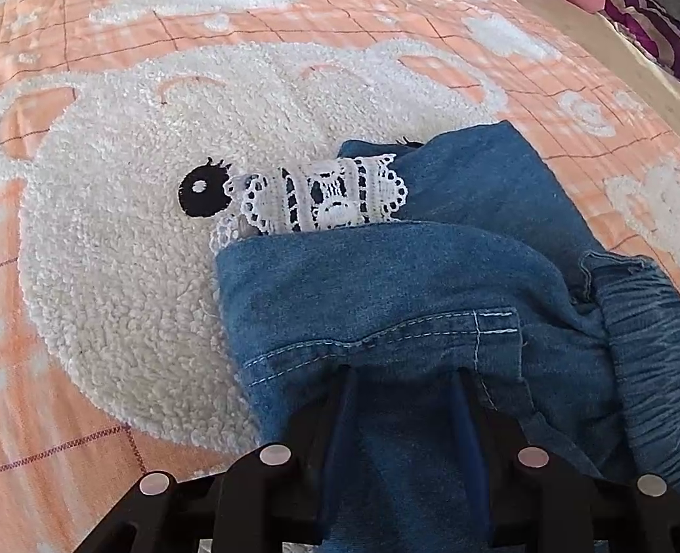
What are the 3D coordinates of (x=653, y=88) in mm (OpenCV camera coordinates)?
(543, -347, 500)

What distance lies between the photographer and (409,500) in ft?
0.304

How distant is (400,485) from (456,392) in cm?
2.9

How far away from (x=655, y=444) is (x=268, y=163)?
0.194 metres

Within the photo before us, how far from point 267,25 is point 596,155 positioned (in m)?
0.278

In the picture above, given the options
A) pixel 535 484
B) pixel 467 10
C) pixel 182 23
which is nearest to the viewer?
pixel 535 484

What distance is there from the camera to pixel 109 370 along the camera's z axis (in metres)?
0.118

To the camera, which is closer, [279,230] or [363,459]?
[363,459]

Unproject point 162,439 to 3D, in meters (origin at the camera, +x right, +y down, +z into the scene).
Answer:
(-0.057, 0.050, 0.111)

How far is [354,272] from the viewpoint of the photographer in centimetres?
11.7

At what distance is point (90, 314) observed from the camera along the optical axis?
4.98 inches

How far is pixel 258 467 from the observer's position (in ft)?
0.238

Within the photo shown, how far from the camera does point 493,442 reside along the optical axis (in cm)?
7.6

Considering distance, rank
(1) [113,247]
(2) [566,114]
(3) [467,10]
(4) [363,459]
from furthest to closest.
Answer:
(3) [467,10]
(2) [566,114]
(1) [113,247]
(4) [363,459]

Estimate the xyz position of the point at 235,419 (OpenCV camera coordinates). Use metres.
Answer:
(-0.034, 0.045, 0.120)

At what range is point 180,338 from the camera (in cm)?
13.0

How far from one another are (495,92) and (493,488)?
297mm

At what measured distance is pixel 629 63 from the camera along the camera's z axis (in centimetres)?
54.1

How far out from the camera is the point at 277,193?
0.132 m

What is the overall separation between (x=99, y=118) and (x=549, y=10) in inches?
30.13

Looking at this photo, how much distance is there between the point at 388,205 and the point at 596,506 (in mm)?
123

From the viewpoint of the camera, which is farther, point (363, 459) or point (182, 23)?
point (182, 23)

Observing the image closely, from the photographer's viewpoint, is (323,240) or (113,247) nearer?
(323,240)
